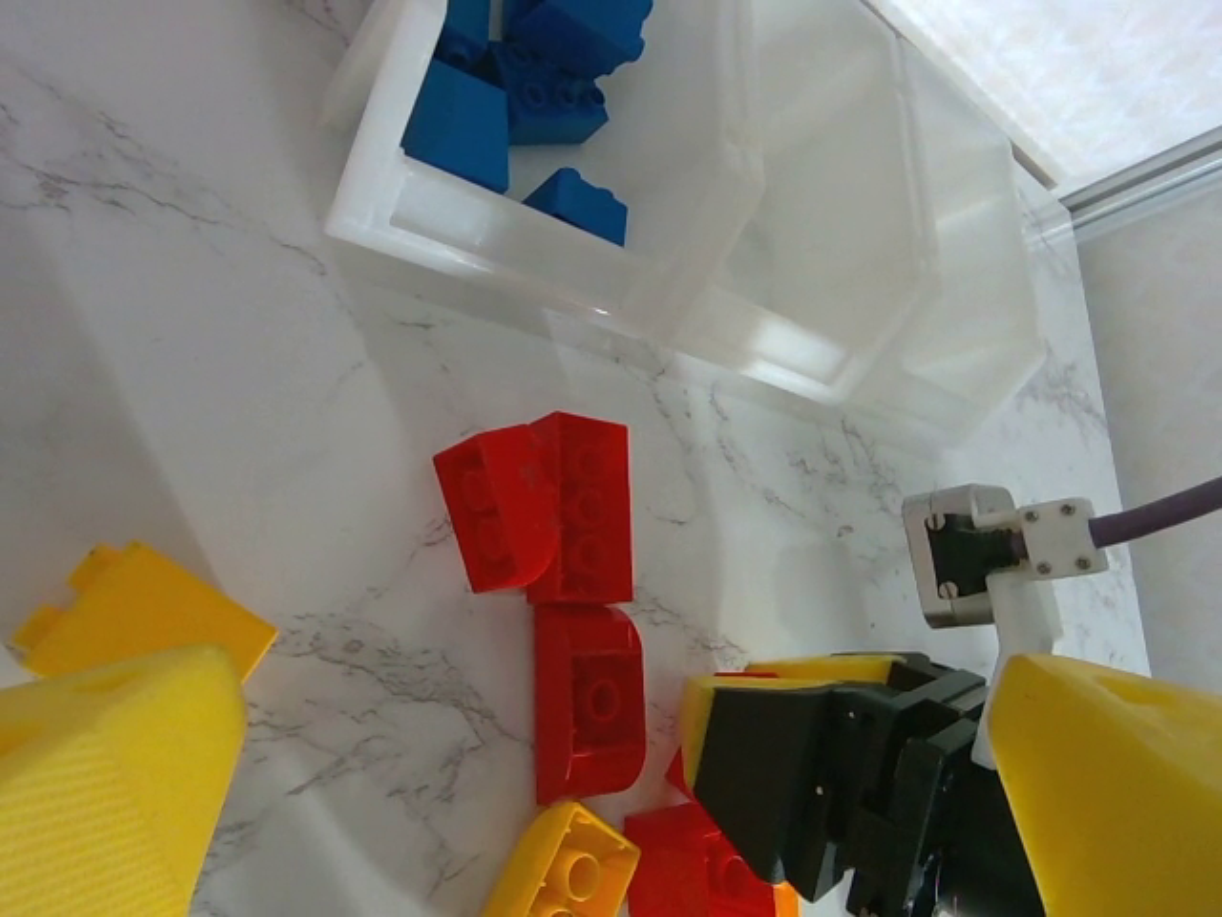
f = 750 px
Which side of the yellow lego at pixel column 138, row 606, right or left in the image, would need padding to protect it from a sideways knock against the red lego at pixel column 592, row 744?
right
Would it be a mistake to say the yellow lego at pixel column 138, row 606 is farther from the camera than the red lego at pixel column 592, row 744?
yes
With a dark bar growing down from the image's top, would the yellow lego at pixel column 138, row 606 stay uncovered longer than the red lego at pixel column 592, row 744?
no
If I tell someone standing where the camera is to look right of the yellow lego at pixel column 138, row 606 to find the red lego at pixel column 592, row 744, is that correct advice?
yes
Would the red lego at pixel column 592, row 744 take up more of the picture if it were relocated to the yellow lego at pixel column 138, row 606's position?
yes
